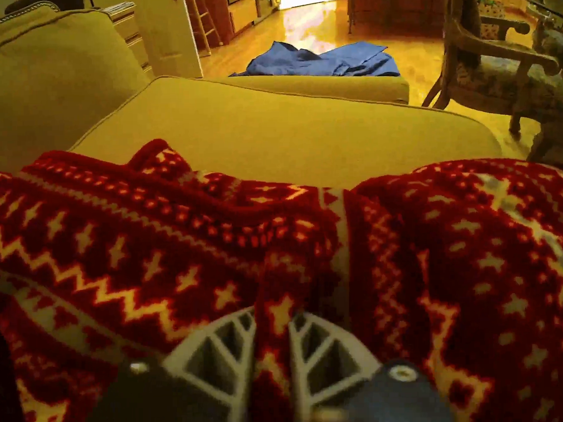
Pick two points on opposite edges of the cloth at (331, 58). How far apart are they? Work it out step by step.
Real size ≈ 114.9 cm
Opposite edges: (254, 58), (393, 58)
Apparent size = 393 − 254 = 139 px
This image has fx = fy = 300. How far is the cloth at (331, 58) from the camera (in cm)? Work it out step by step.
Depth = focal length × real size ÷ apparent size = 300 × 114.9 ÷ 139 = 248.0 cm
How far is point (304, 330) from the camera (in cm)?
9.8
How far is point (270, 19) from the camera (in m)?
3.745
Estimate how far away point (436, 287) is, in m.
0.110
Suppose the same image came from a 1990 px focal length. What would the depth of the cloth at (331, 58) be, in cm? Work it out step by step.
Depth = focal length × real size ÷ apparent size = 1990 × 114.9 ÷ 139 = 1645.0 cm
